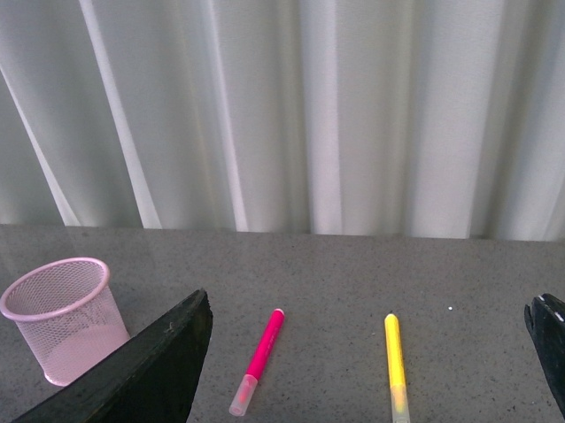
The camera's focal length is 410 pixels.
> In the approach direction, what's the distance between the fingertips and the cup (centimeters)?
19.5 centimeters.
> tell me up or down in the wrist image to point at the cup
Direction: down.
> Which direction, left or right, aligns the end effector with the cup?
I'm going with left.
